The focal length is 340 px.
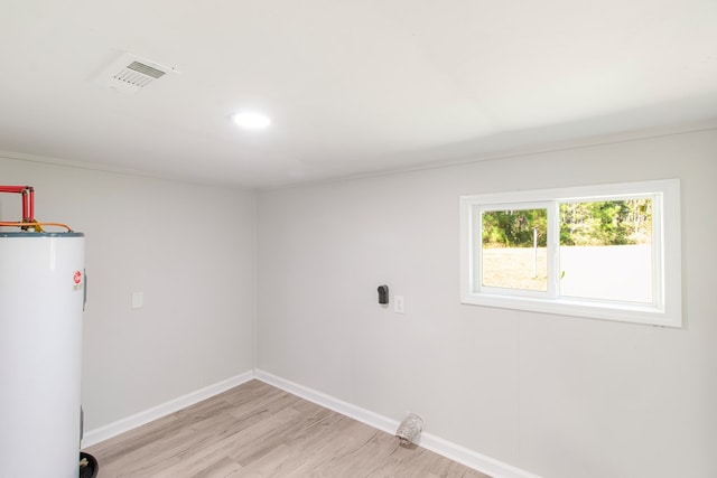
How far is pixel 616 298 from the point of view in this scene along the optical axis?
2000mm

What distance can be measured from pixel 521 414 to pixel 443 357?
1.93 ft

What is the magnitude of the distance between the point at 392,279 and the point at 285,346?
5.00 feet

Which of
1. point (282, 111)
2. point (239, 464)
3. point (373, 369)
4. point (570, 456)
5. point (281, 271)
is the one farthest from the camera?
point (281, 271)

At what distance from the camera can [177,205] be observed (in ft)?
10.3

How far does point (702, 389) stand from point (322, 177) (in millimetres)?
2764

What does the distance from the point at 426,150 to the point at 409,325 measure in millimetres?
1342

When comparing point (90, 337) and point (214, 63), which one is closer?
point (214, 63)

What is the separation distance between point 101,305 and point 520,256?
10.3 feet

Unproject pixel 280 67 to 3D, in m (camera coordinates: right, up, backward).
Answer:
(-0.26, 0.56, -1.12)

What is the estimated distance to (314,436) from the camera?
2.71 m

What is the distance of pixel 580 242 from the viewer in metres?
2.12

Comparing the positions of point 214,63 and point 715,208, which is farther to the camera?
point 715,208

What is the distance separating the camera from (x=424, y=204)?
2.61 m

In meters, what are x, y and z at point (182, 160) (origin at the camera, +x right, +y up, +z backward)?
(-1.25, 0.56, -2.43)

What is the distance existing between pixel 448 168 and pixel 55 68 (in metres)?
2.14

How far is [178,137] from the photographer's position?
189cm

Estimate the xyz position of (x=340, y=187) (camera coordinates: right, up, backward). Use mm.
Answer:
(-169, 470, -3117)

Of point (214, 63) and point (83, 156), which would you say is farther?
point (83, 156)

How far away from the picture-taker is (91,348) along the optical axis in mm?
2602

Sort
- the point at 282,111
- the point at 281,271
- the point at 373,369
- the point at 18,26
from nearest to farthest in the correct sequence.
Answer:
the point at 18,26
the point at 282,111
the point at 373,369
the point at 281,271

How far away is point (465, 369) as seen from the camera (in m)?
2.40

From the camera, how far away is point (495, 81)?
1231 mm
